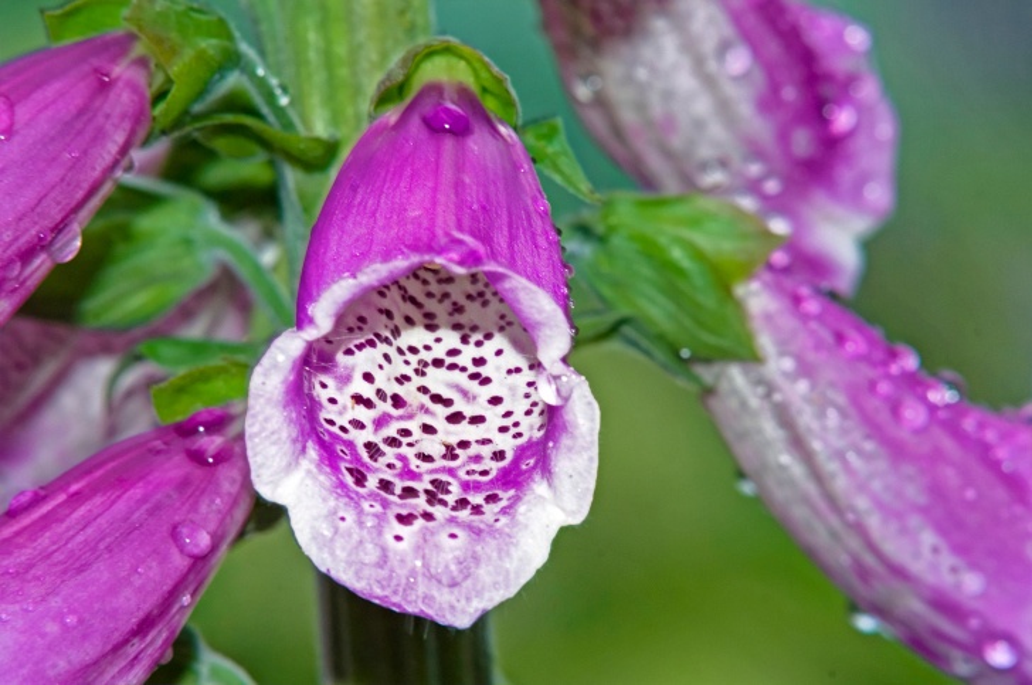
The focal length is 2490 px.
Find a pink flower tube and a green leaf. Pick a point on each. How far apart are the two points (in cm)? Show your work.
Pink flower tube: at (430, 373), depth ≈ 18.1 cm
Green leaf: at (696, 227), depth ≈ 22.3 cm
Difference across the image ≈ 2.6 cm
Depth difference = 22.3 - 18.1 = 4.2 cm
Straight-line distance = √(difference across the image² + depth difference²) = √(2.6² + 4.2²) = 4.9 cm
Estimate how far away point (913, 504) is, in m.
0.225
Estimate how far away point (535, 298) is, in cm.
17.2
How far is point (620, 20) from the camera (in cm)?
25.2
